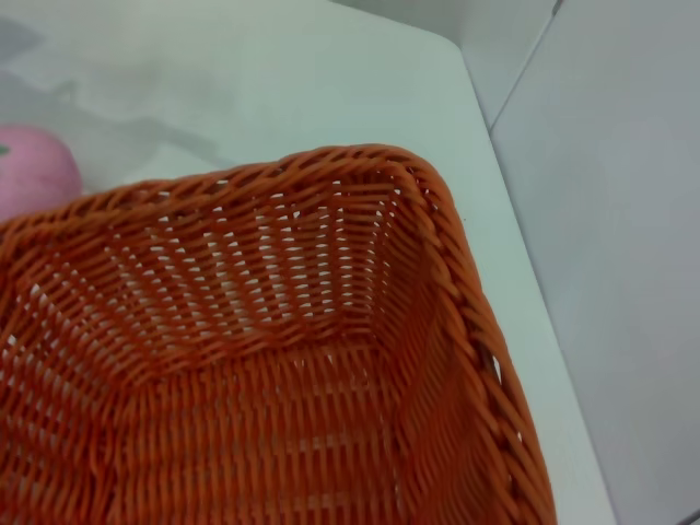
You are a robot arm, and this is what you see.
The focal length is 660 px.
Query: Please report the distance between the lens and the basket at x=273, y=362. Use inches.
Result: I'd estimate 14.4 inches.
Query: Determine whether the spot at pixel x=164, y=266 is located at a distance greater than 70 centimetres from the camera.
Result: No.
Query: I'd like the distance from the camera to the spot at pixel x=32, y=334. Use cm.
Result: Around 28.3 centimetres.
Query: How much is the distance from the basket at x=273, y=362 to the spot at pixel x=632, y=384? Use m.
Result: roughly 0.202 metres
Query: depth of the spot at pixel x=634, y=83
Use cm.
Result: 42.4 centimetres, roughly.
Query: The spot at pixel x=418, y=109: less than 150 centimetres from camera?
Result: Yes.
